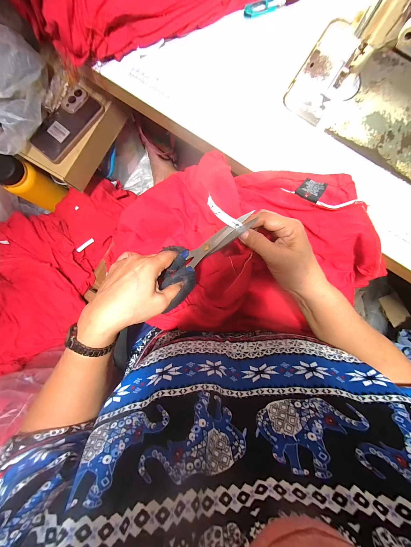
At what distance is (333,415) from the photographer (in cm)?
19.2

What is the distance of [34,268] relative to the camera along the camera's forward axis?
559mm

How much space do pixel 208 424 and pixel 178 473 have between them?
0.125 feet

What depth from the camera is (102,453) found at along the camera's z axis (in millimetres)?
171

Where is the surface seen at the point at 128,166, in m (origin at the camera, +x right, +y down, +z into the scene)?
(-0.250, -0.349, 0.671)

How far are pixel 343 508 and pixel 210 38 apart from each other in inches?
23.61

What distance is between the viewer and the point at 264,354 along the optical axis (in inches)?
9.92

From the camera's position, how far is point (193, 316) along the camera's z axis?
313mm

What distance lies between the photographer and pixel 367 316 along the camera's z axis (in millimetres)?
887

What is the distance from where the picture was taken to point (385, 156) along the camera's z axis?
331 mm

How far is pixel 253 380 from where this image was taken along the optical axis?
23.1 cm

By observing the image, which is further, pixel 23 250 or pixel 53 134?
pixel 23 250

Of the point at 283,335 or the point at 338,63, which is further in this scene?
the point at 338,63

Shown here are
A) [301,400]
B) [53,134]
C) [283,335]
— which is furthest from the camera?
[53,134]

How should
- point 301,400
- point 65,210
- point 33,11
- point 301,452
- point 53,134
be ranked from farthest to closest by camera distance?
point 65,210, point 53,134, point 33,11, point 301,400, point 301,452

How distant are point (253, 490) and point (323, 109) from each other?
494 millimetres

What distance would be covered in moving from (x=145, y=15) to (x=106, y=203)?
1.249 ft

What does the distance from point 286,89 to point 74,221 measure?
58.0cm

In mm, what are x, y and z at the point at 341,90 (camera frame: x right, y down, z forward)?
(222, -298, 331)

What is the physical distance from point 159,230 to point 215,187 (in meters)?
0.12

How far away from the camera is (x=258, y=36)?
33.6cm

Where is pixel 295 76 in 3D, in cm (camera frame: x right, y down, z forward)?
(14.9, -32.5, 33.5)

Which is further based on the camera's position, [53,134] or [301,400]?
[53,134]
